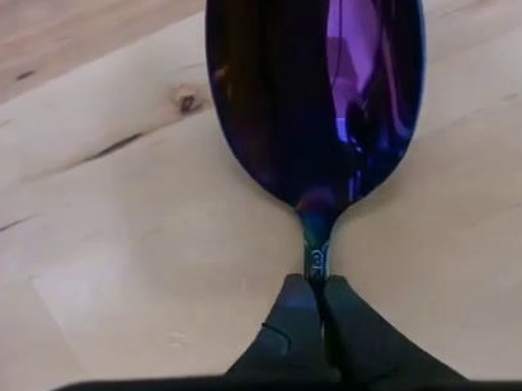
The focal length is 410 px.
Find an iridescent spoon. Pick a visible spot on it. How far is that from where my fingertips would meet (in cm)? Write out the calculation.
Where the fingertips would meet: pixel (328, 299), depth ≈ 11.0 cm
Iridescent spoon: pixel (316, 57), depth ≈ 8.5 cm
Ahead = object depth − fingertip depth = 8.5 − 11.0 = -2.5 cm
Right of the fingertips ≈ -0.5 cm
Down from the fingertips ≈ -5.4 cm
Straight-line distance = √(ahead² + right² + down²) = √((-2.5)² + (-0.5)² + (-5.4)²) = 6.0 cm
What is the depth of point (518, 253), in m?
0.104
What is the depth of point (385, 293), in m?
0.110
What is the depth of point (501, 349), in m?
0.113
